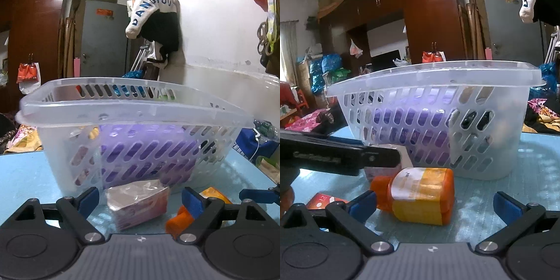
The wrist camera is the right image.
[request] I'm trying to figure out if pixel (487, 128) or pixel (370, 130) is closer to the camera. Which?
[reply] pixel (487, 128)
[request] Pixel (487, 65) vs pixel (283, 125): is the first one nearer the camera?
[reply] yes
[request] what is distance between pixel (419, 189) and pixel (283, 125)
[reply] 115.7 inches
[request] From where the camera stands, is pixel (465, 129) or pixel (447, 224) closer?
[reply] pixel (447, 224)
[request] is the camera less than 10 inches away from pixel (419, 189)
[reply] yes
[request] What's the 3D distance pixel (487, 128) to pixel (487, 65)?
[reply] 6.8 inches
